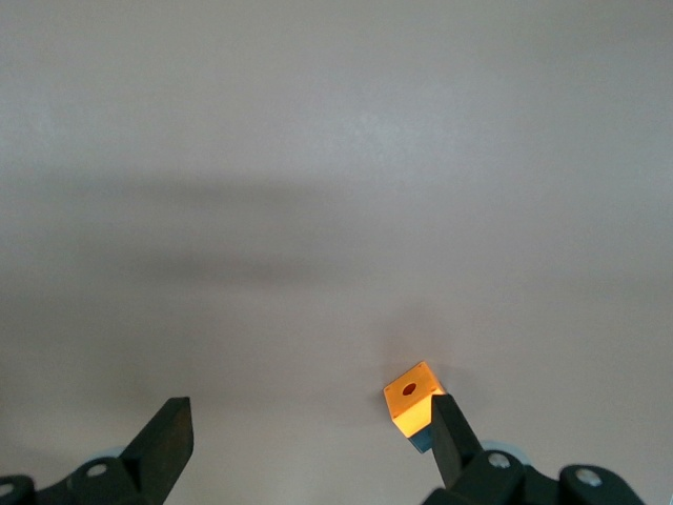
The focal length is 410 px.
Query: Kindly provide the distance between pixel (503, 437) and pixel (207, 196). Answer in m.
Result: 0.545 metres
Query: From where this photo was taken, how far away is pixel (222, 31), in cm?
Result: 46.4 centimetres
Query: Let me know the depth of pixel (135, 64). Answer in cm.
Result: 46.8 centimetres
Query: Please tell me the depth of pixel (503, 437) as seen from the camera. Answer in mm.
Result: 605 millimetres
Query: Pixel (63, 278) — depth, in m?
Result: 0.520 metres
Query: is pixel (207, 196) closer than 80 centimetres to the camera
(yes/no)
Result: Yes
